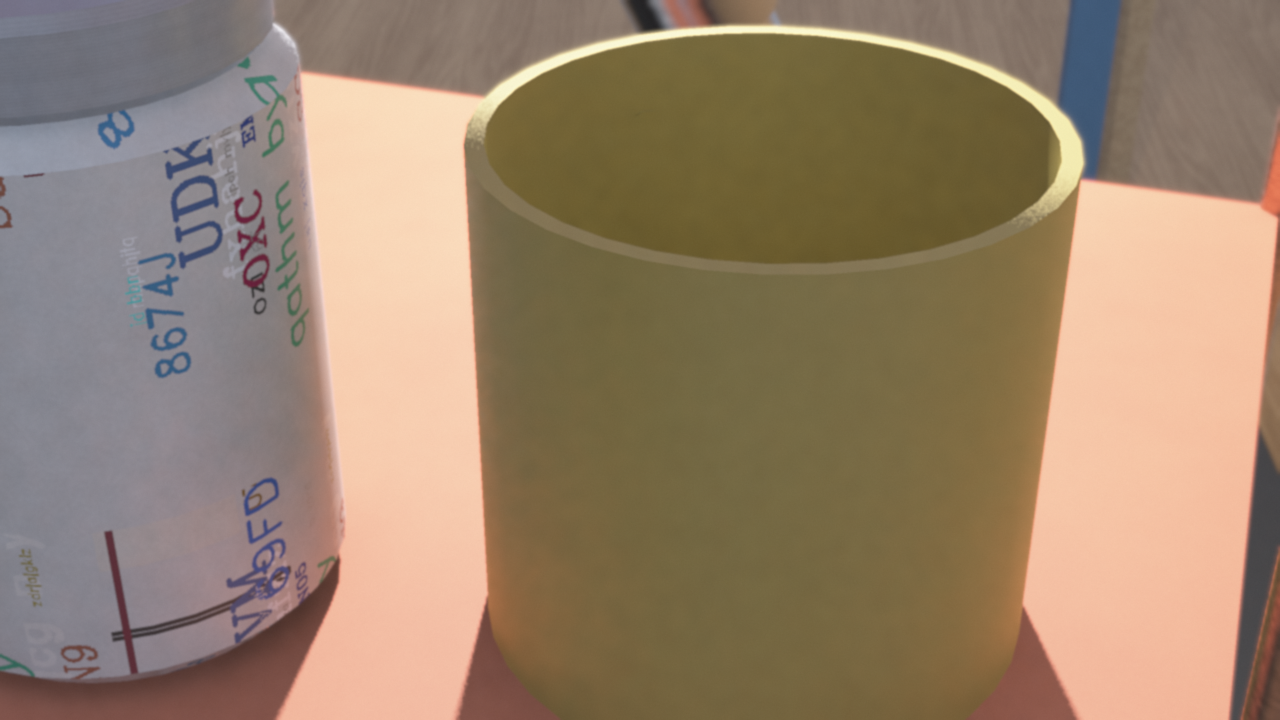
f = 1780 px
[request] How long would a straight line from the mug near <759, 402> to pixel <101, 270> be, in cm? A rough figure will do. Spell it out.
[reply] Nine centimetres.
[request] How long would a straight line from pixel <984, 659> to pixel <1022, 615> be, in cm? A rough figure will do. Spell it out.
[reply] Three centimetres.
[request] How long would a straight line from pixel <296, 449> to pixel <952, 42> be, in cm? A rough figure will do. Spell it out.
[reply] Three hundred eighty-seven centimetres.
